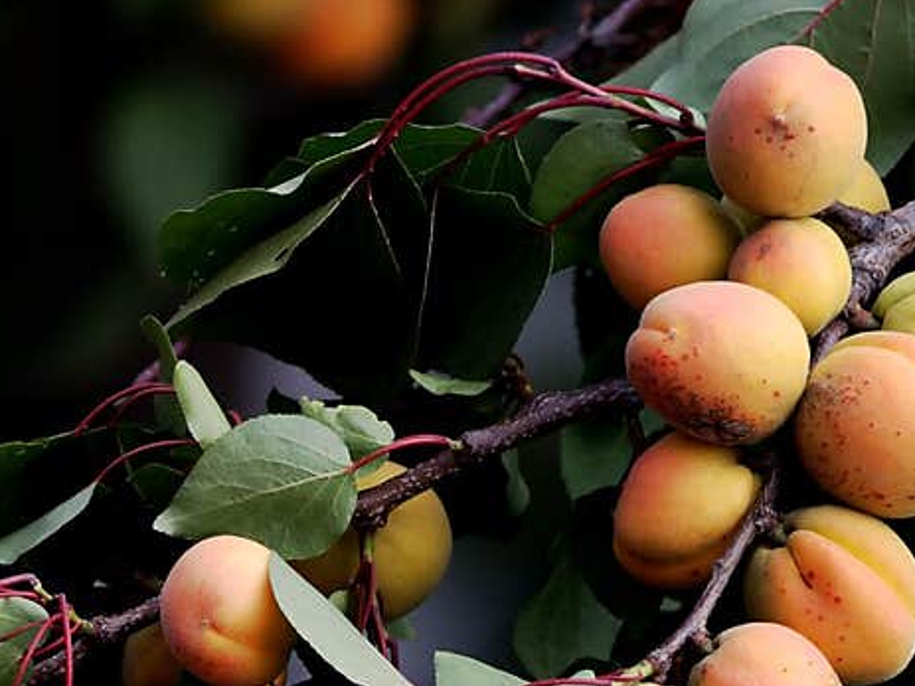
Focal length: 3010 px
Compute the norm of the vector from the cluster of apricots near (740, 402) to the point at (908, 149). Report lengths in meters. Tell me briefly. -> Between the cluster of apricots near (740, 402) and the point at (908, 149), the distance is 0.160 meters.
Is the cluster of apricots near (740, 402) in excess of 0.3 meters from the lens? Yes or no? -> yes
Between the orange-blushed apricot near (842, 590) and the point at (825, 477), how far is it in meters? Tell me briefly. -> The estimated distance from the orange-blushed apricot near (842, 590) to the point at (825, 477) is 0.032 meters.
